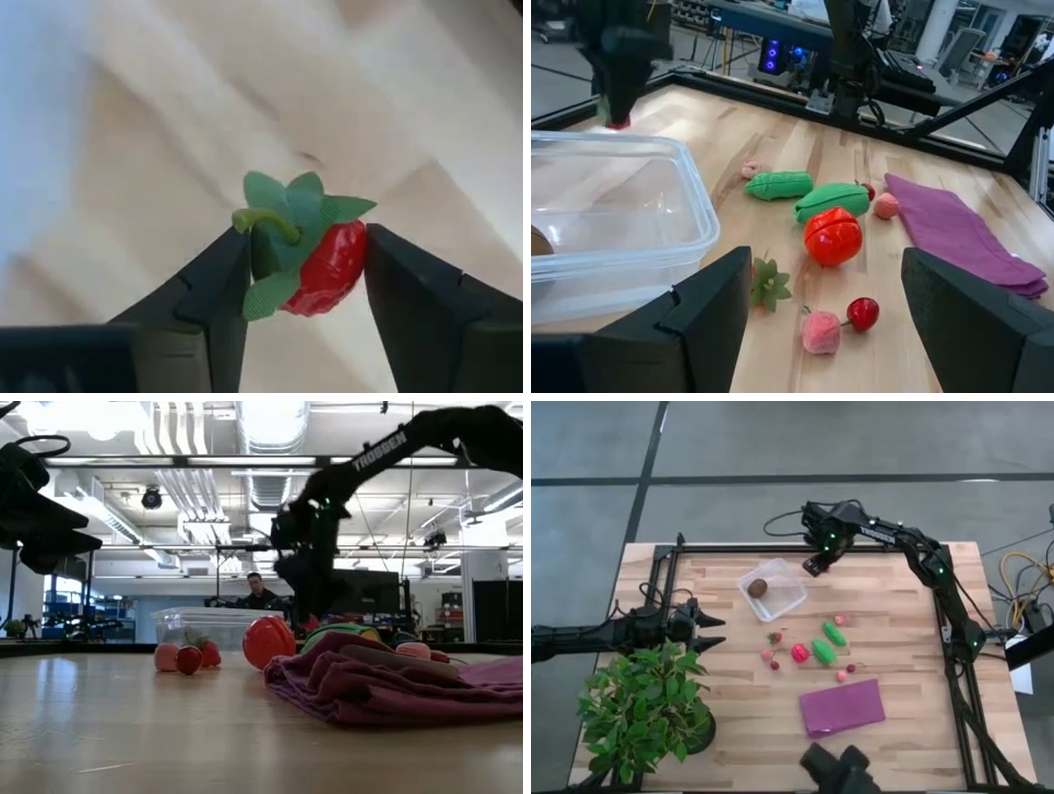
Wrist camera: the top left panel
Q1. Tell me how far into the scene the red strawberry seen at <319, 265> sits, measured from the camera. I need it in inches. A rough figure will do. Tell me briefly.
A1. The red strawberry seen at <319, 265> lies at roughly 4 in from the camera.

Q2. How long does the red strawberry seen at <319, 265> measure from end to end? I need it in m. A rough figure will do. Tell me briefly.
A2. The real-world length of the red strawberry seen at <319, 265> comes to approximately 0.03 m.

